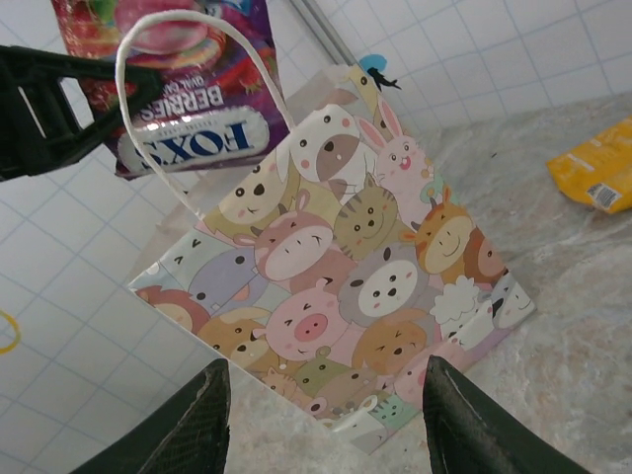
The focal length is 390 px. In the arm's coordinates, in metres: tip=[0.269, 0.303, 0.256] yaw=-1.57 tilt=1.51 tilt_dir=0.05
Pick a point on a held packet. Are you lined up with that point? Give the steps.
Held packet: at (188, 89)
Spot straight below the gripper: below the picture
Gap right in the picture ≈ -0.043 m
Gap up in the picture ≈ 0.188 m
Picture right, in the arm's axes = (cos(yaw), sin(yaw)) = (cos(-1.57), sin(-1.57)) = (0.001, -1.000)
Picture up, in the arm's axes = (-sin(yaw), cos(yaw)) = (1.000, 0.001)
Move = gap right × picture right + gap up × picture up = -0.043 × (0.001, -1.000) + 0.188 × (1.000, 0.001) = (0.188, 0.043) m
New position = tip + move = (0.269, 0.303) + (0.188, 0.043) = (0.457, 0.346) m
Length of the move = √(0.188² + 0.043²) = 0.193 m
Lined up (within 0.02 m)? 0.193 ≥ 0.02, so no
